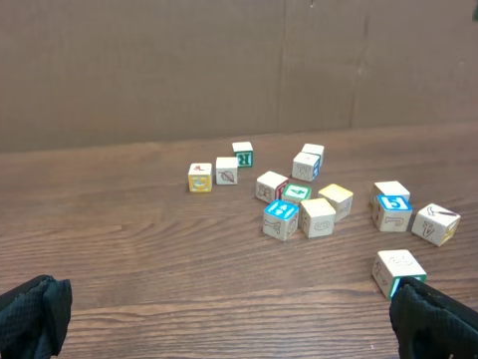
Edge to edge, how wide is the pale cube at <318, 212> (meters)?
About 0.036 m

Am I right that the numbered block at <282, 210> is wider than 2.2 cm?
Yes

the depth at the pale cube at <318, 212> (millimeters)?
About 355 mm

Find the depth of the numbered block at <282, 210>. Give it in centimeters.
About 35.9 cm

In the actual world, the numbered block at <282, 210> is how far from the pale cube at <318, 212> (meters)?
About 0.039 m

